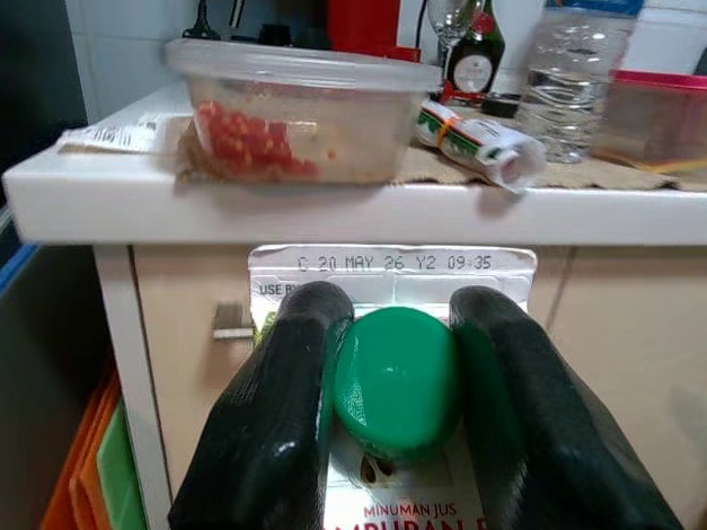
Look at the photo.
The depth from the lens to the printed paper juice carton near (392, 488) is 8.8 cm.
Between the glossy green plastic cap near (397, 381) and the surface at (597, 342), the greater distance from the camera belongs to the surface at (597, 342).
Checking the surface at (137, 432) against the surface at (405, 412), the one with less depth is the surface at (405, 412).
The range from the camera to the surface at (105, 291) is 25.9 cm.
